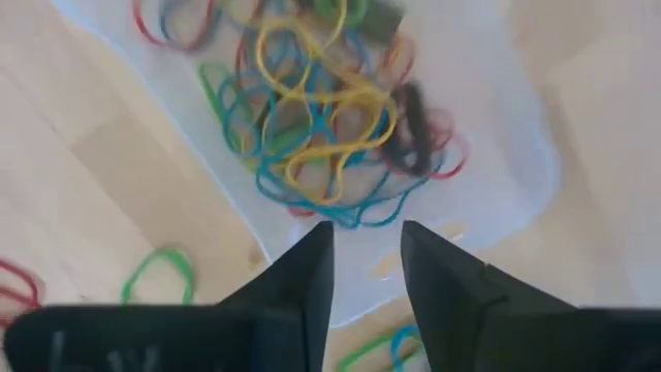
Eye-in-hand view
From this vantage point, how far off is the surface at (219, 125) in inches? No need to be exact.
8 in
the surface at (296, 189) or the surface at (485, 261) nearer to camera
the surface at (296, 189)
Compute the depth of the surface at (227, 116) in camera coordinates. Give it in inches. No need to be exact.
8 in
